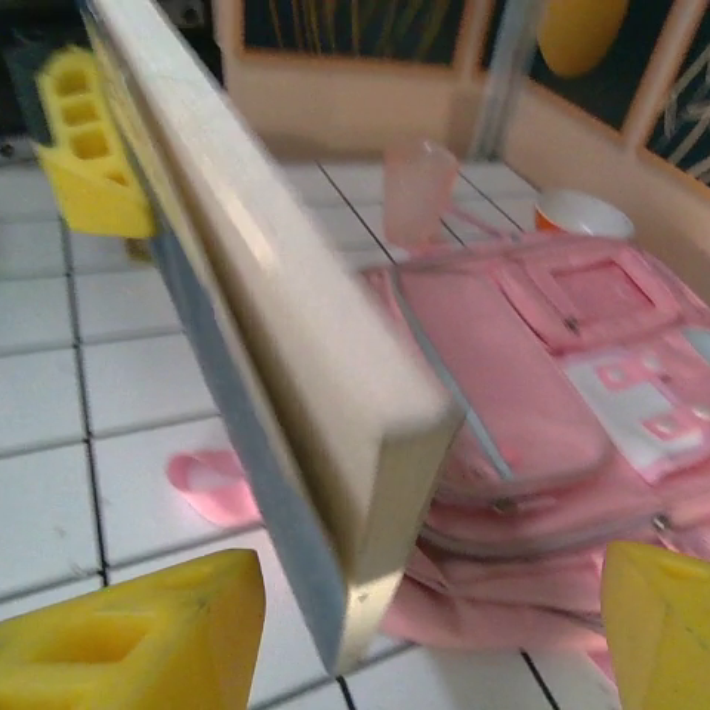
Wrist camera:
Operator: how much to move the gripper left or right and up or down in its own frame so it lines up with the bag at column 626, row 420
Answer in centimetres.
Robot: Right by 14.4 centimetres / down by 14.8 centimetres
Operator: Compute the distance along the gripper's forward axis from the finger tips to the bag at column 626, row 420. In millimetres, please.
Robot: 281 millimetres
